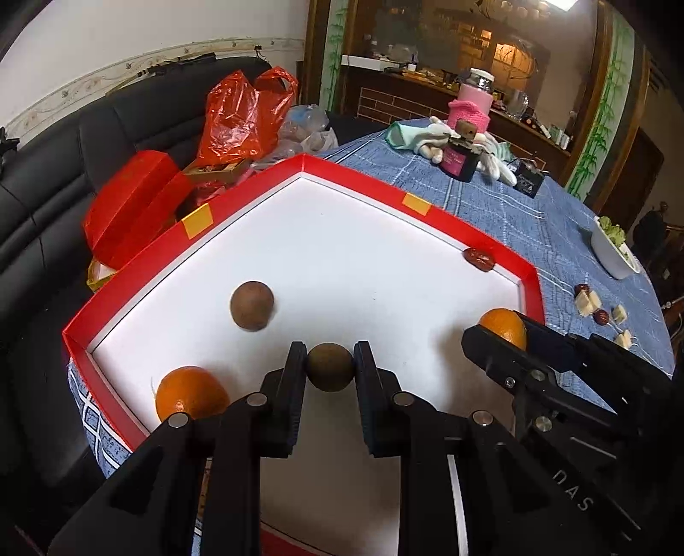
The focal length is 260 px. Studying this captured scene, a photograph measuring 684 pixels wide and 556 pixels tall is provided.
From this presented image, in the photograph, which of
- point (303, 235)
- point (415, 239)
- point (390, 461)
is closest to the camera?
point (390, 461)

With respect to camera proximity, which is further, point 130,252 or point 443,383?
point 130,252

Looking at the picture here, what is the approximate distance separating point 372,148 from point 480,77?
286 mm

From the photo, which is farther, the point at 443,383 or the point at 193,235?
the point at 193,235

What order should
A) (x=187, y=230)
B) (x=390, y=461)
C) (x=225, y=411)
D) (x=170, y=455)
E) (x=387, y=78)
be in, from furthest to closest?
(x=387, y=78) > (x=187, y=230) > (x=390, y=461) > (x=225, y=411) > (x=170, y=455)

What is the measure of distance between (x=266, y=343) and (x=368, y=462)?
8.4 cm

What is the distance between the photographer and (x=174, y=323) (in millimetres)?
138

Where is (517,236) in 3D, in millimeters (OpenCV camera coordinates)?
(243, -56, 273)

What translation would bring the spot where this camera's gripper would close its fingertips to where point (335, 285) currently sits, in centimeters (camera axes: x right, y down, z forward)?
(0.4, -3.1, 4.5)

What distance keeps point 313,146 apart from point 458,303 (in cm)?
88.1

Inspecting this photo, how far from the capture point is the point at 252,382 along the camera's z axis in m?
0.12

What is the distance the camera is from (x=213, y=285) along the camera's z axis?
160mm

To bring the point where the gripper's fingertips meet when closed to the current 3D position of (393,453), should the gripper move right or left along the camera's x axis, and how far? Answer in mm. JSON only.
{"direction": "right", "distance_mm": 20}

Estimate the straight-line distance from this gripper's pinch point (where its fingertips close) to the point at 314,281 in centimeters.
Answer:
5.7

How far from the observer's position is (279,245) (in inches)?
7.59

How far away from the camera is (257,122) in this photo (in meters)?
0.64

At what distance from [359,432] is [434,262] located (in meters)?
0.15

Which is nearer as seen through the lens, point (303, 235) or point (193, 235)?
point (193, 235)

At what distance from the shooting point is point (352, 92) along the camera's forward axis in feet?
3.74

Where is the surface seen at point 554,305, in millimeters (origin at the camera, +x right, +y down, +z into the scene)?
(234, 27, 199)

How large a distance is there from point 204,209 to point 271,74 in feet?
2.18

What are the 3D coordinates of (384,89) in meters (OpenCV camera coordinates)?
(0.268, -0.933, 1.026)

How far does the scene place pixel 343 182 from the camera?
24.9cm

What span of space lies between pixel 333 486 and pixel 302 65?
1.91 metres

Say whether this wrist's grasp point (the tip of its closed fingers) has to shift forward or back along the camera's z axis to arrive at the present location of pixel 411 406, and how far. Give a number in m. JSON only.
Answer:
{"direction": "back", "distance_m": 0.058}

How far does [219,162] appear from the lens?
0.67 metres

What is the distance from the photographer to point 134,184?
0.49m
